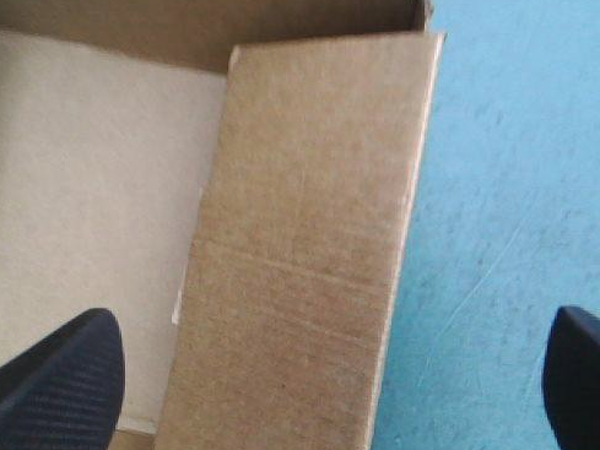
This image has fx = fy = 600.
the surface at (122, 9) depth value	27.1 cm
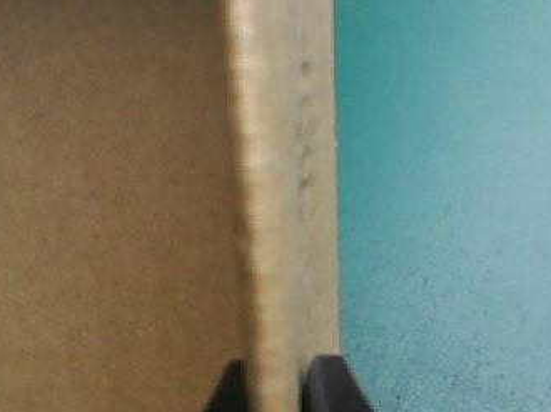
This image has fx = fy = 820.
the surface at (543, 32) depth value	56.0 cm
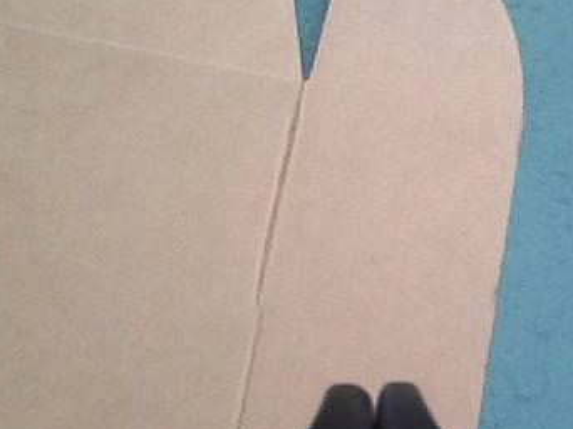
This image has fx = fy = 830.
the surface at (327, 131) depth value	37.7 cm
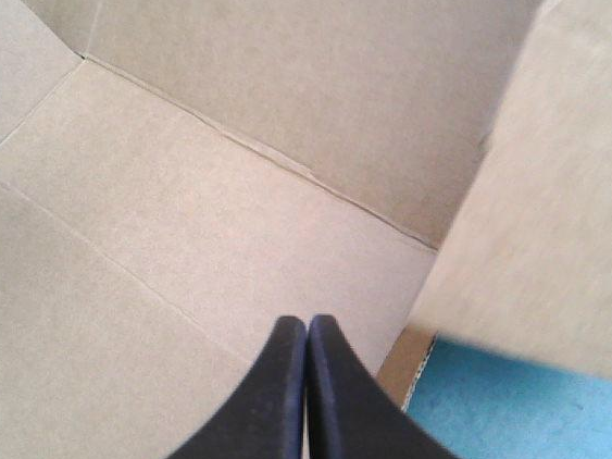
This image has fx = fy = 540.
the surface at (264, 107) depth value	32.2 cm
